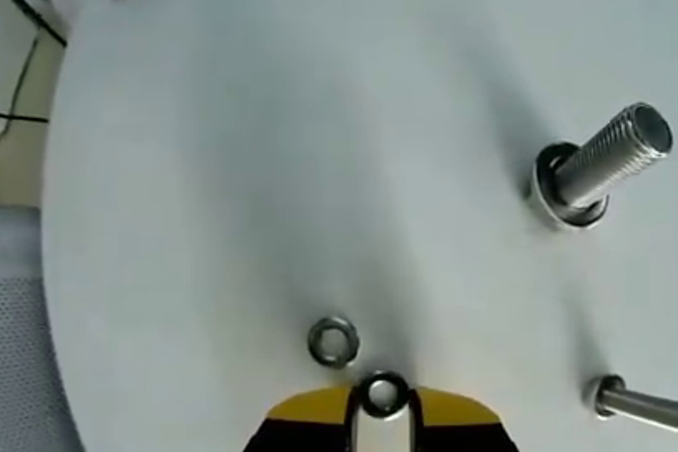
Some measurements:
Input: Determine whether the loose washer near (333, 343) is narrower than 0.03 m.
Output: yes
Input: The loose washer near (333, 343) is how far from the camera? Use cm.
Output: roughly 13.0 cm
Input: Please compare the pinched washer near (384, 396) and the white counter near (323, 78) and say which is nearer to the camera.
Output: the pinched washer
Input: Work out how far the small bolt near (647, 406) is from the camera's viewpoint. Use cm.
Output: roughly 8.8 cm
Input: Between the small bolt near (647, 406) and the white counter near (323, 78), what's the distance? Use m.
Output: roughly 0.197 m
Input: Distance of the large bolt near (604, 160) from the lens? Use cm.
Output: roughly 9.1 cm
